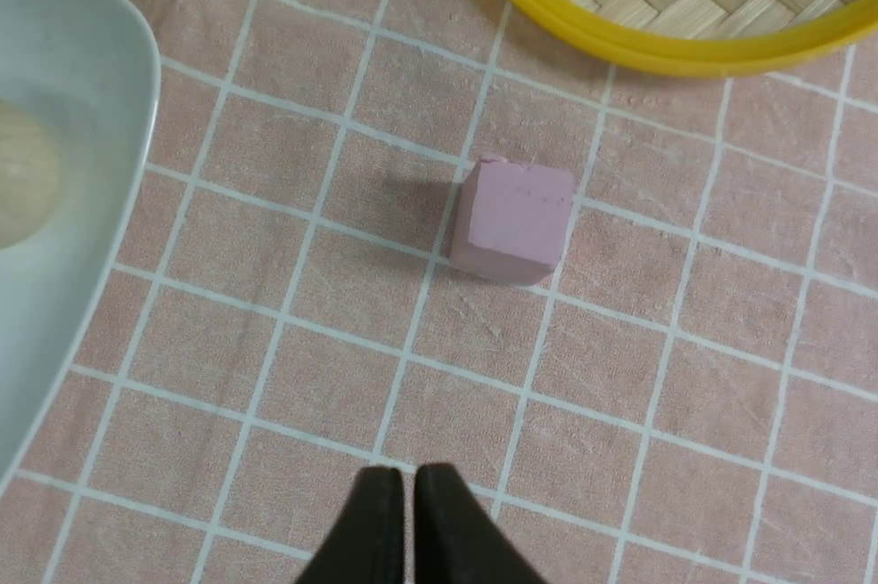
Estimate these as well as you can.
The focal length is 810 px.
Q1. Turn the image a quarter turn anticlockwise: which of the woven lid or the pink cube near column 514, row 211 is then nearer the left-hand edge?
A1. the woven lid

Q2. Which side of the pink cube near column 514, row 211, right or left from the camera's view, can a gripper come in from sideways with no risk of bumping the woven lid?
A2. left

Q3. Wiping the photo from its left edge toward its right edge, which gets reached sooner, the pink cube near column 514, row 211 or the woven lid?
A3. the pink cube

